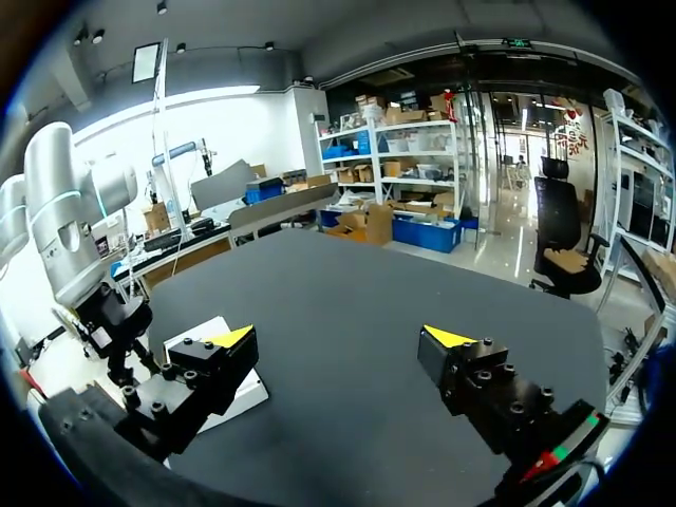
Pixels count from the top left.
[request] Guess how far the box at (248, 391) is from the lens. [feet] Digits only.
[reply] 0.8
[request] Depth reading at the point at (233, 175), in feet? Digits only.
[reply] 9.3
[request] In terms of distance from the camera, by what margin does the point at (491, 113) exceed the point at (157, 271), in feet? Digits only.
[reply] 5.7
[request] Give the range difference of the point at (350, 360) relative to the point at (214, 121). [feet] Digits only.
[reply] -7.7
